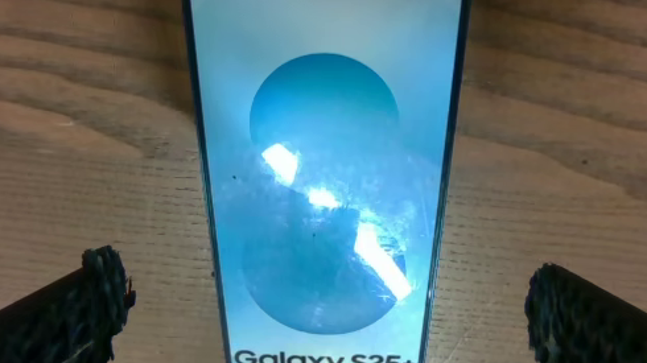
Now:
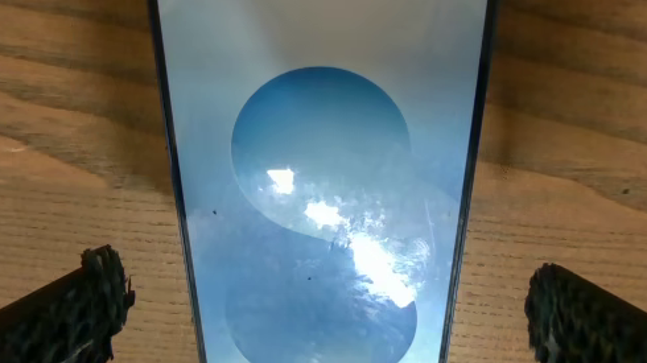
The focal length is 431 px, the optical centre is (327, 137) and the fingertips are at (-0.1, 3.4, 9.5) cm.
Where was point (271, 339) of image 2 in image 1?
[280, 289]
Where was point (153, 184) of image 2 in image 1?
[181, 154]
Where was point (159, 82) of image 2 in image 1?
[189, 66]
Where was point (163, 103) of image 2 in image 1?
[192, 84]
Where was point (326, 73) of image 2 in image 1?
[331, 58]
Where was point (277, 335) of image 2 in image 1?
[286, 285]
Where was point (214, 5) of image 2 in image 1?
[238, 2]
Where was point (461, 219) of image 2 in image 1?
[442, 187]
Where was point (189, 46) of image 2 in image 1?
[216, 36]
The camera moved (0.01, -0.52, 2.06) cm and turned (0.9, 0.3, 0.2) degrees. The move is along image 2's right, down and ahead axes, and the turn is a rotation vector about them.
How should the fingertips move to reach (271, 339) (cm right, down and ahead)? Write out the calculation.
Match in image 1: (280, 289)
Lens distortion: small
Corrected for the turn = (280, 289) rotated by (-0.9, -0.3, -0.2) degrees = (278, 297)
Parallax in y = 297 - 339 = -42 px
Pixels from centre = 297 - 137 = 160 px
Depth = (focal length * move down - pixels from centre * move ahead) / parallax = (431 * (-0.52) - 160 * 2.06) / (-42) = (-224.12 - 329.6) / (-42) = -553.72 / (-42) = 13.2 cm
Right of the camera = (x - centre x) * depth / focal length = (271 - 327) * 13.2 / 431 = -1.7 cm
Down from the camera = (y - centre y) * depth / focal length = (339 - 137) * 13.2 / 431 = 6.2 cm
Offset = (right, down, depth) - fingertips = (-1.7, 6.2, 13.2) - (-0.1, 3.4, 9.5) = (-1.6, 2.8, 3.7) cm
Between the fingers? no
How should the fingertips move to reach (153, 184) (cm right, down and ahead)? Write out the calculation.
Match in image 1: (181, 154)
Lens distortion: small
Corrected for the turn = (181, 154) rotated by (-0.9, -0.3, -0.2) degrees = (178, 161)
Parallax in x = 178 - 153 = 25 px
Pixels from centre = 178 - 327 = -149 px
Depth = (focal length * move right - pixels from centre * move ahead) / parallax = (431 * 0.01 - (-149) * 2.06) / 25 = (4.31 - (-306.94)) / 25 = 311.25 / 25 = 12.4 cm
Right of the camera = (x - centre x) * depth / focal length = (153 - 327) * 12.4 / 431 = -5.0 cm
Down from the camera = (y - centre y) * depth / focal length = (184 - 137) * 12.4 / 431 = 1.4 cm
Offset = (right, down, depth) - fingertips = (-5.0, 1.4, 12.4) - (-0.1, 3.4, 9.5) = (-4.9, -2.0, 2.9) cm
Between the fingers? no
